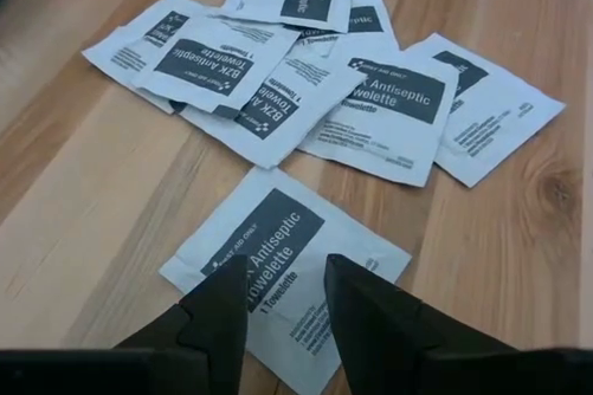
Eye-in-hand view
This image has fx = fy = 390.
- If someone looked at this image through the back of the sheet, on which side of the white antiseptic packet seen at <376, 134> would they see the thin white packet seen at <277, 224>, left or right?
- right
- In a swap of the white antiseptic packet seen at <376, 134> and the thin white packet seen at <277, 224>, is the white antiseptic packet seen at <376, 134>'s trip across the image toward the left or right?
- left
